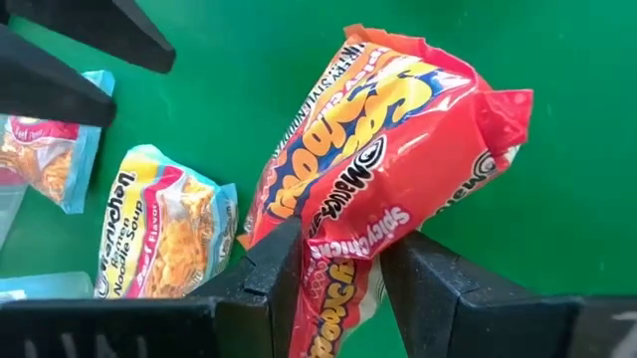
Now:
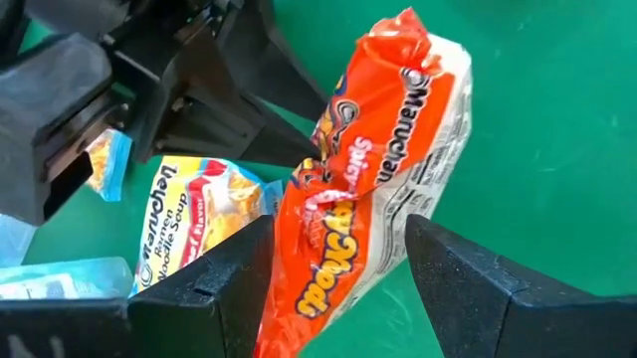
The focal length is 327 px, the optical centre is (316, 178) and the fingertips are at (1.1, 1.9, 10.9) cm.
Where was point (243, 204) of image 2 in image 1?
[193, 208]
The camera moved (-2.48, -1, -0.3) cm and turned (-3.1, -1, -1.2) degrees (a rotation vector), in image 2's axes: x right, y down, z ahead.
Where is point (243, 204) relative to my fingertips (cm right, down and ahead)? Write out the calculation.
Match in image 1: (193, 208)
Lens distortion: small
With the camera's turn undone = (193, 208) rotated by (3.1, 1, 1.2) degrees = (199, 188)
Shift in x = 199 - 243 = -44 px
Pixels from centre = 199 - 316 = -117 px
Depth = (focal length * move right - pixels from centre * move ahead) / shift = (327 * (-2.48) - (-117) * (-0.3)) / (-44) = (-810.96 - 35.1) / (-44) = -846.06 / (-44) = 19.2 cm
Right of the camera = (x - centre x) * depth / focal length = (243 - 316) * 19.2 / 327 = -4.3 cm
Down from the camera = (y - centre y) * depth / focal length = (204 - 178) * 19.2 / 327 = 1.5 cm
Offset = (right, down, depth) - fingertips = (-4.3, 1.5, 19.2) - (1.1, 1.9, 10.9) = (-5.4, -0.4, 8.3) cm
Is that point where the fingertips would close? no
